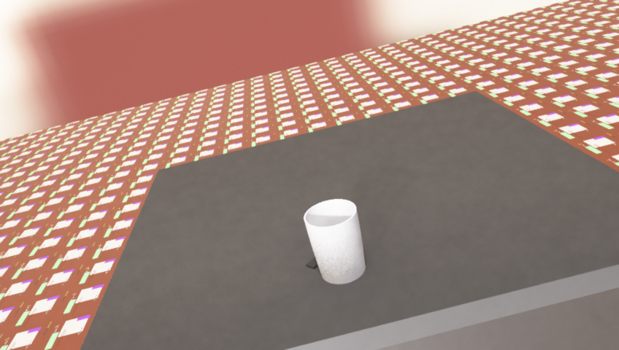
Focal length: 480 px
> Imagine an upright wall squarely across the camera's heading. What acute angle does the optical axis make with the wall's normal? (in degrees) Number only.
25
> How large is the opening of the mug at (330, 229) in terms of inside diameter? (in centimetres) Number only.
8.6
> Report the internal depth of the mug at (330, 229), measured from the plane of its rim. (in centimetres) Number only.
11.4
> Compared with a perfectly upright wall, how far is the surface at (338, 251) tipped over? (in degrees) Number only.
2
